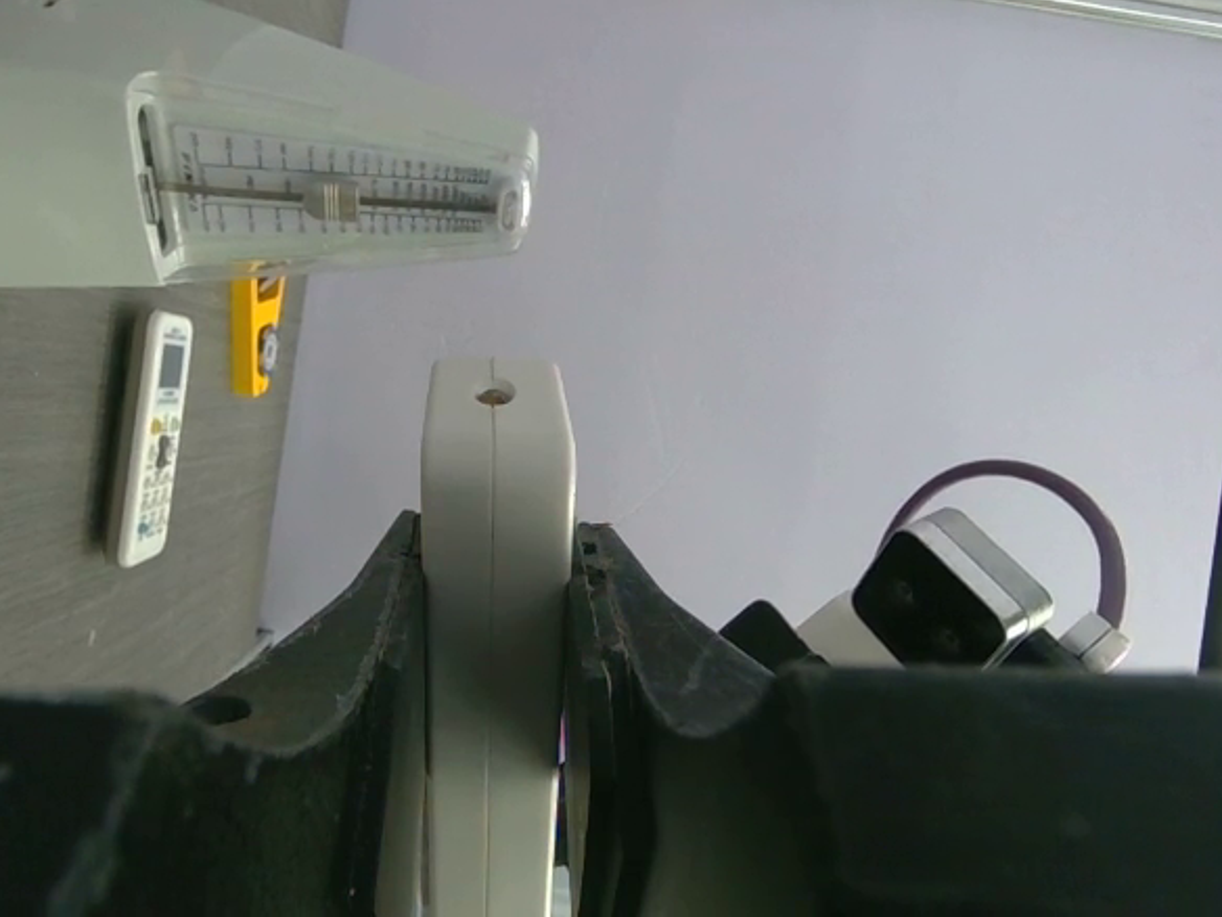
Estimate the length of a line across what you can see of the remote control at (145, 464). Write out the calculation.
Physical span: about 13.0 cm
Edges: (132, 565), (166, 312)
Span in pixels = sqrt((166 - 132)^2 + (565 - 312)^2) = 255 px
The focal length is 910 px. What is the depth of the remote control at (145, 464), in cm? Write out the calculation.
Depth = focal length * physical span / span in pixels = 910 * 13.0 / 255 = 46.4 cm
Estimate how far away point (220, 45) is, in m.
0.323
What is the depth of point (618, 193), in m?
0.868
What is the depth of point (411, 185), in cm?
32.8
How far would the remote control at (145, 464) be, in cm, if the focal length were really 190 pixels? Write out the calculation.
Depth = focal length * physical span / span in pixels = 190 * 13.0 / 255 = 9.7 cm
